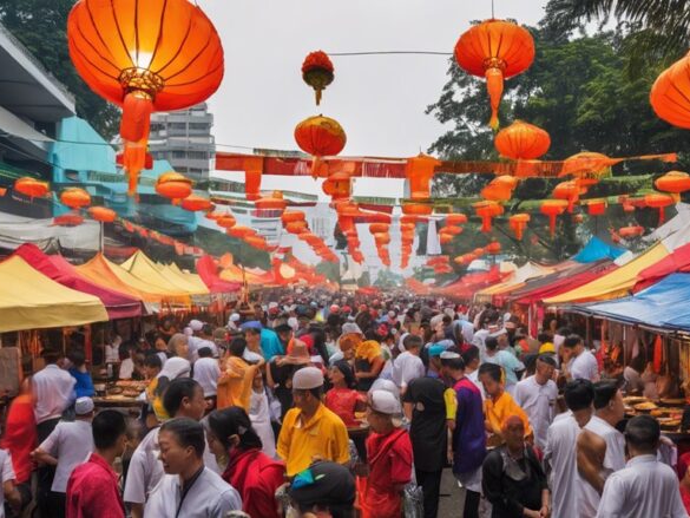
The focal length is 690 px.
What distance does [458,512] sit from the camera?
7.59 meters

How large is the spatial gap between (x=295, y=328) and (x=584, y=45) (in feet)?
60.1

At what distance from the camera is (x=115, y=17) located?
4.29 m

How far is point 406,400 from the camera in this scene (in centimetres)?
680

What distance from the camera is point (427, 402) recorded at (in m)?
6.18

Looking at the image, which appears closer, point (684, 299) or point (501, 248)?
point (684, 299)

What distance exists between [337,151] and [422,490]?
4.58 m

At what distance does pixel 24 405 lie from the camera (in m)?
6.59

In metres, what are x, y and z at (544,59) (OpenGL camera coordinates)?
(7.69, 7.70, -26.87)

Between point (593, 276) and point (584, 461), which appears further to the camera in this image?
point (593, 276)

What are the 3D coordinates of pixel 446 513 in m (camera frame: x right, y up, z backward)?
(1.10, -2.78, -7.55)

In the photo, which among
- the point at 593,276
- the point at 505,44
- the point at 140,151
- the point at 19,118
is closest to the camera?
the point at 140,151

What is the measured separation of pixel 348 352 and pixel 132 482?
6.30 m

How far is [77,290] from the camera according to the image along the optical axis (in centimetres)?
1203

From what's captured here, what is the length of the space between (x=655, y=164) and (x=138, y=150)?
19024 mm

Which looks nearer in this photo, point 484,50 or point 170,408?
point 170,408

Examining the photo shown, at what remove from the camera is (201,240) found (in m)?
56.3

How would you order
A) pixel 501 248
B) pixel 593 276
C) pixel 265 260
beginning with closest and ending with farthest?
pixel 593 276
pixel 501 248
pixel 265 260

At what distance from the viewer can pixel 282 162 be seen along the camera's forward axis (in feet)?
36.0

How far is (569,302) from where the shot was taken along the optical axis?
11869 millimetres

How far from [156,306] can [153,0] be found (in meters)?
11.4

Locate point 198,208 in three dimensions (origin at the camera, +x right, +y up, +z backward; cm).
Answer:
(-287, 99, -1337)

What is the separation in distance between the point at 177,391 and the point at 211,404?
133 inches
